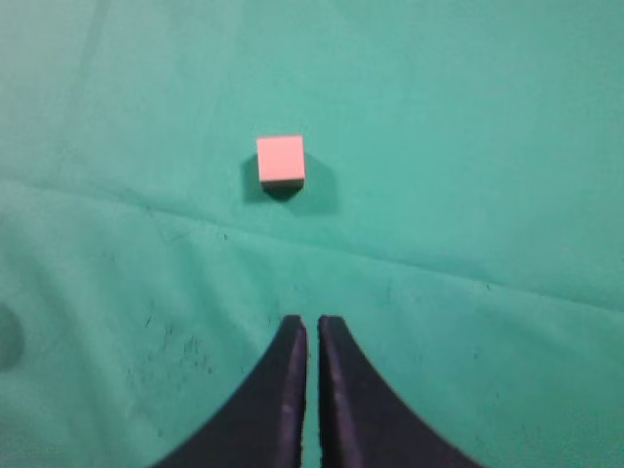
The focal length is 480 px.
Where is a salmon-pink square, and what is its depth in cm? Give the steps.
Location: (281, 159)
Endpoints: (280, 137), (282, 186)
Apparent size = √((282 - 280)² + (186 - 137)²) = 49 px
Real size ≈ 3.3 cm
Distance from the camera = focal length × real size / apparent size = 480 × 3.3 / 49 = 32.3 cm
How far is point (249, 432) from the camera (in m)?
0.069
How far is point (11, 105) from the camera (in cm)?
35.3
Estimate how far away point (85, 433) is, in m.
0.318
